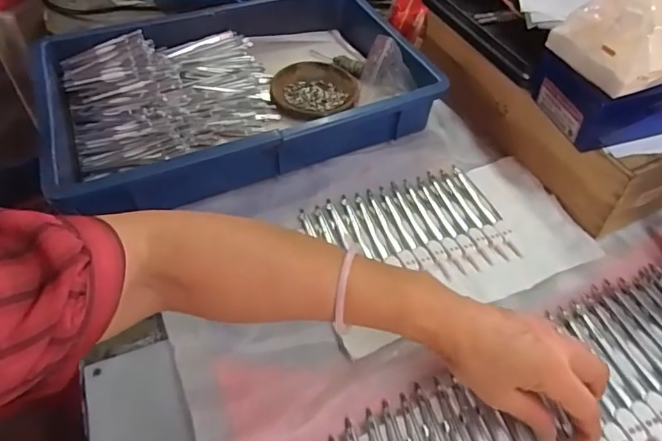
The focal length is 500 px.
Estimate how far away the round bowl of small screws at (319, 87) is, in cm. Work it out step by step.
Edges: (269, 90), (359, 90)
Real span ≈ 11.8 cm
Apparent span = 359 - 269 = 90 px
Depth = focal length · real span / apparent span = 500 · 11.8 / 90 = 65.6 cm
